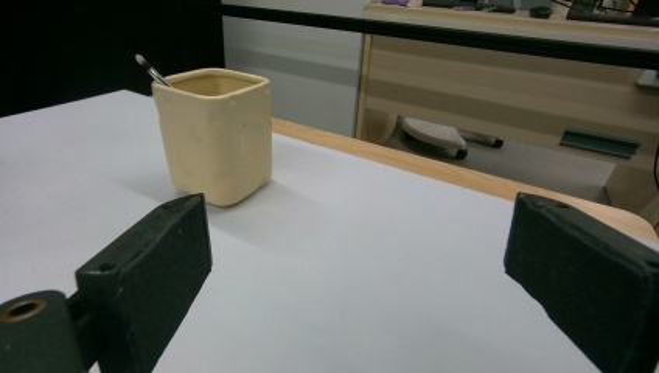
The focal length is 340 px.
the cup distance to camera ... 27.2cm
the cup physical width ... 9.6cm
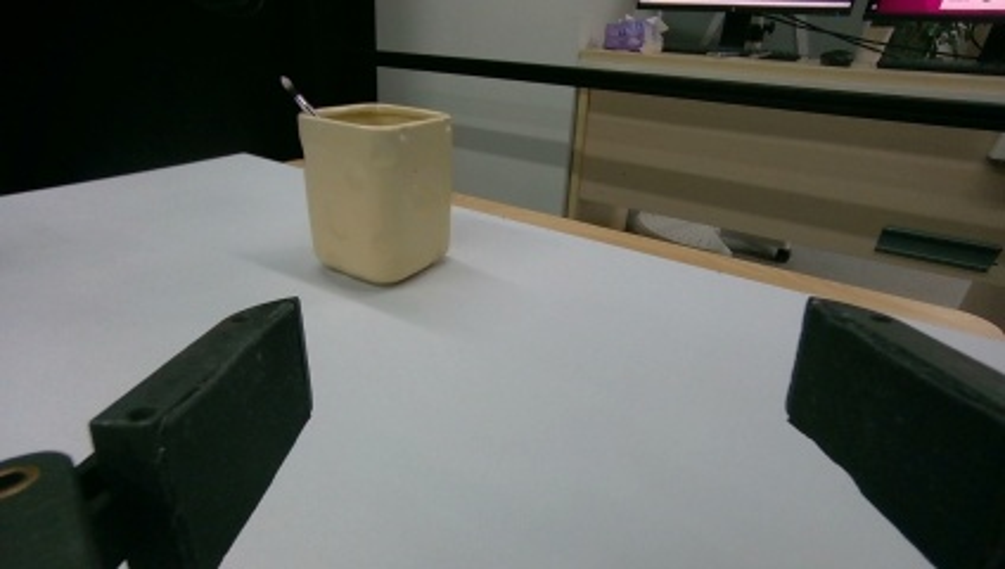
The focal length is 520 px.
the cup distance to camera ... 31.8cm
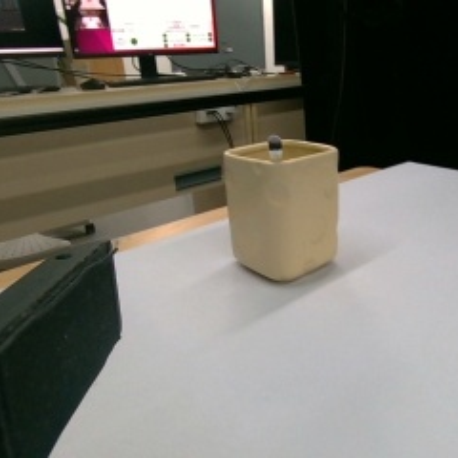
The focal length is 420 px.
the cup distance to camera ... 33.2cm
